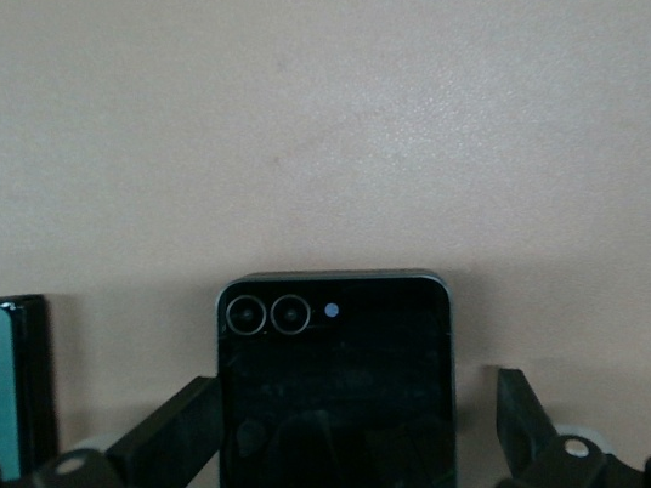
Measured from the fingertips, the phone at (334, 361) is 30 mm away.
